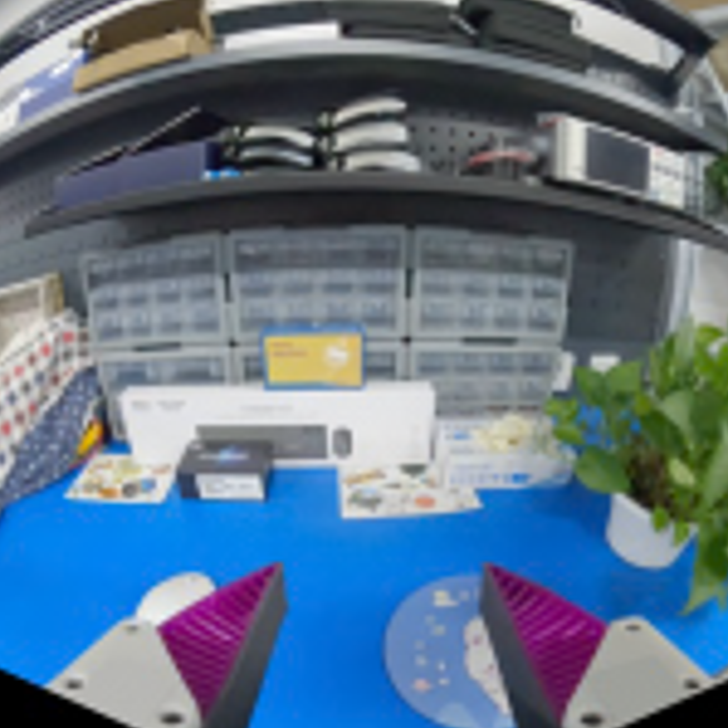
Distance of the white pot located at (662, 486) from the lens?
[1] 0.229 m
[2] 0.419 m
[2] 0.419 m

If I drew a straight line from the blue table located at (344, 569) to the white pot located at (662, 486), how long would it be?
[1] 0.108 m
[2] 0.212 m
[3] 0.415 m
[3] 0.415 m

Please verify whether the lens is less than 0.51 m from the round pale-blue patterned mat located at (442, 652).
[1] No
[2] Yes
[2] Yes

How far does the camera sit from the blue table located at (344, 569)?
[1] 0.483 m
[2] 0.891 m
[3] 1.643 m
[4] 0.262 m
[1] 0.483 m

